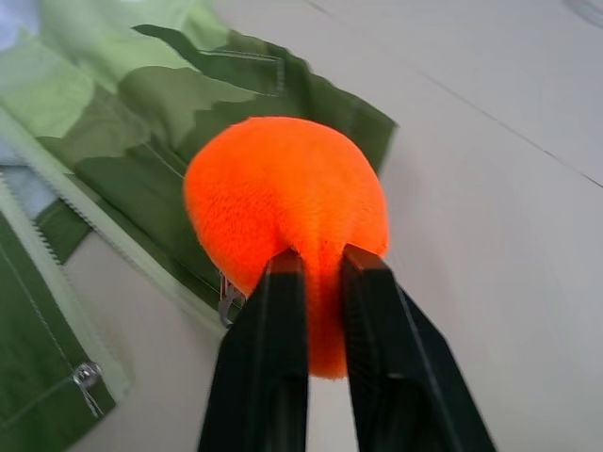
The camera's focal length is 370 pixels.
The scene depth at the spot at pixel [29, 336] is 16.1 cm.
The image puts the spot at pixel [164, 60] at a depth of 23.7 cm.
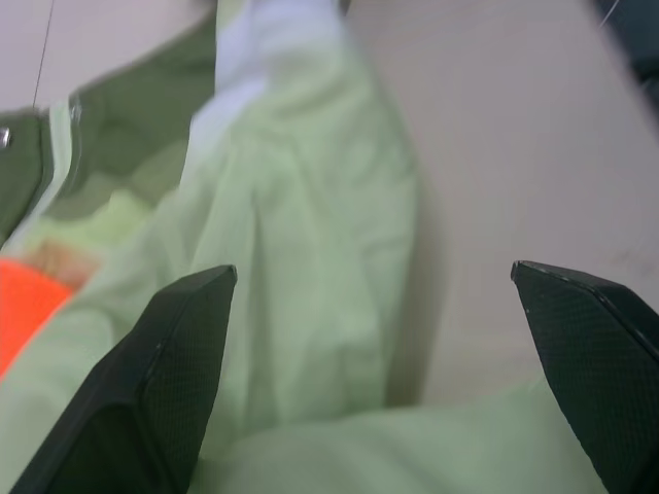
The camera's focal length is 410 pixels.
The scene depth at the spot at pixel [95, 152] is 27.5 cm.
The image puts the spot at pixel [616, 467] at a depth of 6.8 cm.
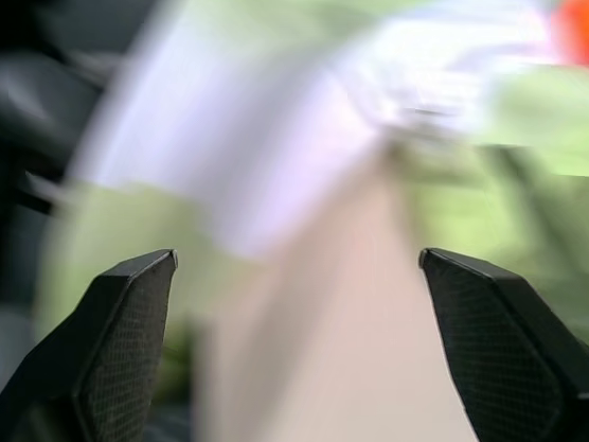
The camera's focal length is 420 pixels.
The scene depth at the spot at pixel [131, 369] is 7.0 cm.
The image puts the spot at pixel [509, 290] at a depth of 7.3 cm.
